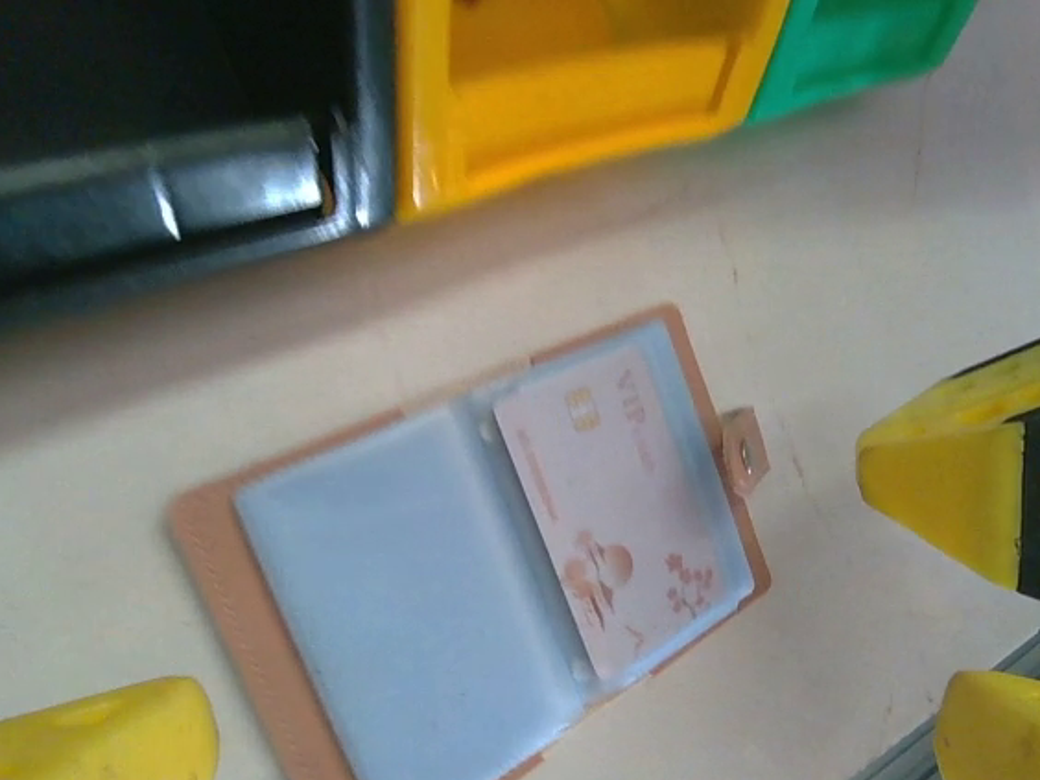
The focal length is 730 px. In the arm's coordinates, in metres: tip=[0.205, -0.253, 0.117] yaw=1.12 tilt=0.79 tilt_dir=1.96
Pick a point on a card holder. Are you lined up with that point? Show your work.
Card holder: pixel (373, 563)
Spot straight below the gripper: (352, 628)
Error right in the image ≈ 0.005 m
Error up in the image ≈ 0.016 m
Image right, in the arm's axes = (cos(yaw), sin(yaw)) = (cos(1.12), sin(1.12)) = (0.436, 0.900)
Image up, in the arm's axes = (-sin(yaw), cos(yaw)) = (-0.900, 0.436)
Move = error right × image right + error up × image up = 0.005 × (0.436, 0.900) + 0.016 × (-0.900, 0.436) = (-0.012, 0.011) m
Target = tip + move = (0.205, -0.253) + (-0.012, 0.011) = (0.193, -0.242) m
Length of the move = √((-0.012)² + 0.011²) = 0.016 m
Lined up (within 0.02 m)? 0.016 < 0.02, so yes
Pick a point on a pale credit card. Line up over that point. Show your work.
Pale credit card: pixel (587, 434)
Spot straight below the gripper: (352, 628)
Error right in the image ≈ 0.067 m
Error up in the image ≈ 0.050 m
Image right, in the arm's axes = (cos(yaw), sin(yaw)) = (cos(1.12), sin(1.12)) = (0.436, 0.900)
Image up, in the arm's axes = (-sin(yaw), cos(yaw)) = (-0.900, 0.436)
Move = error right × image right + error up × image up = 0.067 × (0.436, 0.900) + 0.050 × (-0.900, 0.436) = (-0.016, 0.082) m
Target = tip + move = (0.205, -0.253) + (-0.016, 0.082) = (0.189, -0.171) m
Length of the move = √((-0.016)² + 0.082²) = 0.084 m
Lined up to begin with (within 0.02 m)? 0.084 ≥ 0.02, so no
